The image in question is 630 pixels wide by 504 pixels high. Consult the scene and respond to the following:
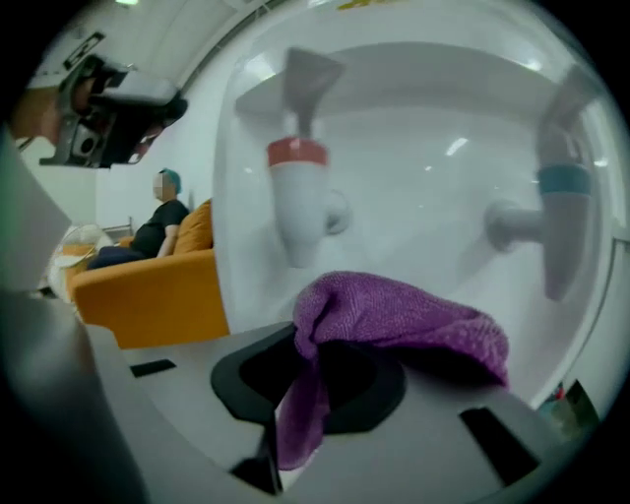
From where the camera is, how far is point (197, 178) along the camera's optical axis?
85.0cm

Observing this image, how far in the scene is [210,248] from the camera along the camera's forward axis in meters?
0.570

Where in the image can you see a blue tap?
(561, 207)

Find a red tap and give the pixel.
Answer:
[294,196]

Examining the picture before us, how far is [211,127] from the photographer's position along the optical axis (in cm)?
74.2

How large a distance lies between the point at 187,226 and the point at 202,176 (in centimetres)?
53.3

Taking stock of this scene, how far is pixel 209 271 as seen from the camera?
1.456 feet

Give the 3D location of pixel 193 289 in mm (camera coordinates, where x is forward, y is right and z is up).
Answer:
(393, -397, -131)

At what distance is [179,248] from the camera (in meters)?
0.536

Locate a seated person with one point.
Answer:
[158,231]

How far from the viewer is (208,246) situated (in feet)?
1.814

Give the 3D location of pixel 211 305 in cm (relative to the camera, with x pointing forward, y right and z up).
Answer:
(43.9, -36.7, -19.7)

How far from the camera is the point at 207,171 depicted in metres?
0.780

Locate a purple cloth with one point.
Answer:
(394, 316)

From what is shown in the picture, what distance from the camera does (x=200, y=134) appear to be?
32.56 inches
